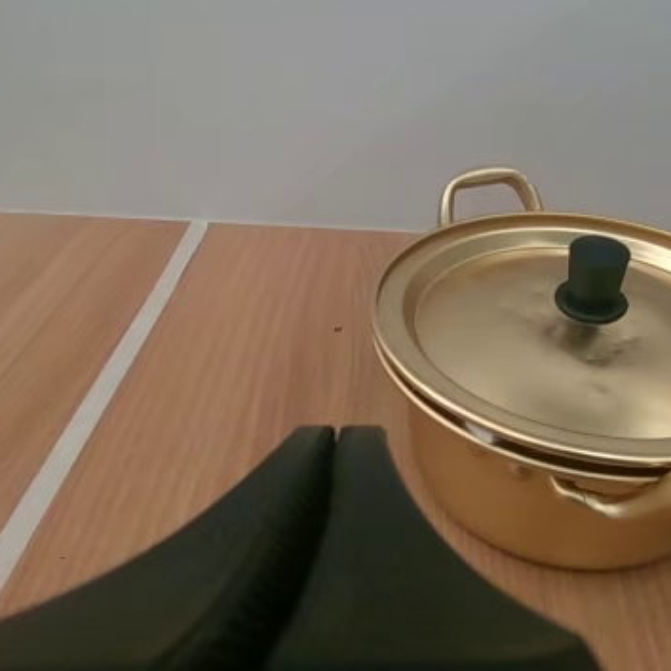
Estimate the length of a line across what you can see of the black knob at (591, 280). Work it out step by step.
Real size ≈ 3.3 cm
Endpoints: (590, 324), (594, 237)
Size in pixels = √((594 − 590)² + (324 − 237)²) = 87 px
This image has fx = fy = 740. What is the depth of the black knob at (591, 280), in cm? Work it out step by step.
Depth = focal length × real size / size in pixels = 740 × 3.3 / 87 = 28.1 cm
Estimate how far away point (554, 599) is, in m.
0.261
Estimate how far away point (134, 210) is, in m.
0.497
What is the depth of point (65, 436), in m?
0.322
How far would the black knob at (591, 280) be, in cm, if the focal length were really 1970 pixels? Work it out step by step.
Depth = focal length × real size / size in pixels = 1970 × 3.3 / 87 = 74.7 cm
